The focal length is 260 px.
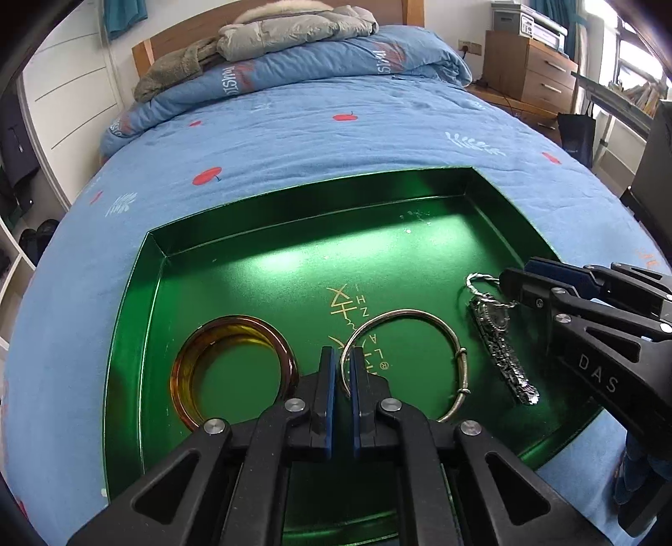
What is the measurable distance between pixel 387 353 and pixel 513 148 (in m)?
0.42

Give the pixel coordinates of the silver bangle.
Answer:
(420, 332)

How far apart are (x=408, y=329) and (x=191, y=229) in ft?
0.60

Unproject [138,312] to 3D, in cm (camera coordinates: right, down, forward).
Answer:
(-14.6, 1.9, 14.4)

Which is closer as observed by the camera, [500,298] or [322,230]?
[500,298]

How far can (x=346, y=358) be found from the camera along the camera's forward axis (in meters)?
0.14

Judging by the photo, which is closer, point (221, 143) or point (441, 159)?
point (441, 159)

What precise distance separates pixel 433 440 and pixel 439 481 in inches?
0.75

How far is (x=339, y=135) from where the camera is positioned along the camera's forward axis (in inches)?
12.93

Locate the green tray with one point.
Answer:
[294,219]

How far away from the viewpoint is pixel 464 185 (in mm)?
210

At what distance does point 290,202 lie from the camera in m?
0.19

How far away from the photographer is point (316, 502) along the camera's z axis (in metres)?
0.09

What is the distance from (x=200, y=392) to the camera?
0.410ft

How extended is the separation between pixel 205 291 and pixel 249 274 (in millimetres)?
37

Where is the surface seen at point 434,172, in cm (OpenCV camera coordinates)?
(8.0, -9.8, 19.8)

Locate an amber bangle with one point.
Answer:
(235, 332)

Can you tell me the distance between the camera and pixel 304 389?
0.09 meters

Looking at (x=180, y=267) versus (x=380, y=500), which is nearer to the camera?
(x=380, y=500)

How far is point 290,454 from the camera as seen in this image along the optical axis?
65 millimetres
